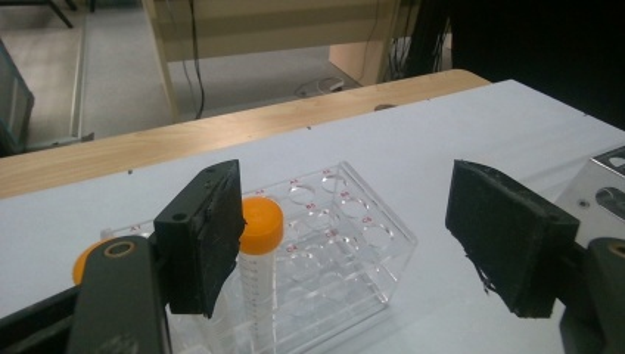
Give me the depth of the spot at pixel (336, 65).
Around 2243mm
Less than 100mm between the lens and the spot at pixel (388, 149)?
No
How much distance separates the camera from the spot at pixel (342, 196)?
Around 204mm
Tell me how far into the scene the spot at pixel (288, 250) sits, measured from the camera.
Around 172mm
